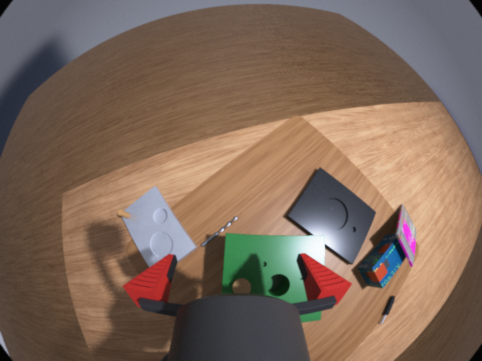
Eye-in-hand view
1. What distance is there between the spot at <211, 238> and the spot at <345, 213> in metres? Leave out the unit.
0.201
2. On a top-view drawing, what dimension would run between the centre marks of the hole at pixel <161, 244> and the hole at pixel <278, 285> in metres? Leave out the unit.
0.154
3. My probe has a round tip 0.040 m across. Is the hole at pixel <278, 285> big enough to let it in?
Nope.
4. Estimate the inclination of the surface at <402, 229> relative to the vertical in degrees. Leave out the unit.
65
